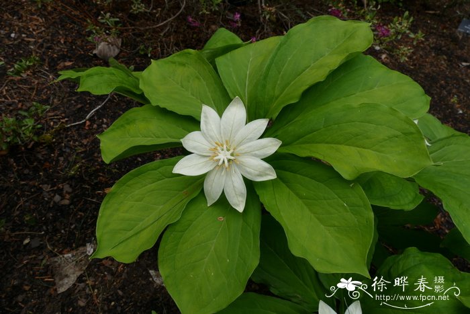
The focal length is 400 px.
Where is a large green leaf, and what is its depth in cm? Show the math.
Pixel: (356, 139)
Opposite edges: (269, 130), (426, 150)
Span in the image = √((426 - 269)² + (150 - 130)²) = 158 px
Physical span ≈ 24.1 cm
Depth = focal length · physical span / span in the image = 400 · 24.1 / 158 = 61.0 cm
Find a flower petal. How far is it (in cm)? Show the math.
Pixel: (233, 120)
Opposite edges: (226, 139), (240, 99)
Span in the image = √((240 - 226)² + (139 - 99)²) = 42 px
Physical span ≈ 6.7 cm
Depth = focal length · physical span / span in the image = 400 · 6.7 / 42 = 63.8 cm
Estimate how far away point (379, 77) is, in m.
0.731
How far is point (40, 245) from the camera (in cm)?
88.4
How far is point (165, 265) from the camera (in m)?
0.640
